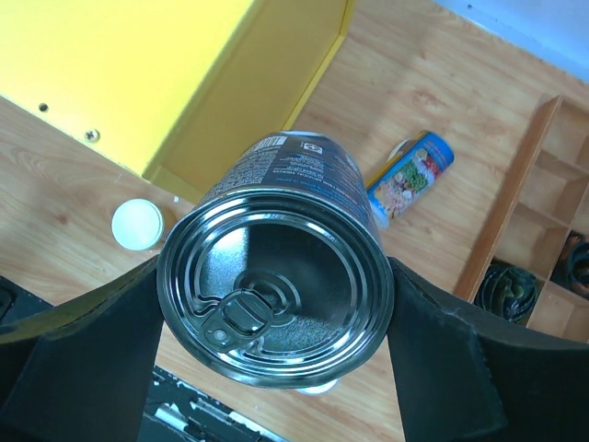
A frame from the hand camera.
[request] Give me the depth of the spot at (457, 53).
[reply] 22.4 inches.
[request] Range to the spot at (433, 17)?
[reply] 22.6 inches.
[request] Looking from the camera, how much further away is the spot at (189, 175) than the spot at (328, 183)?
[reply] 5.6 inches.
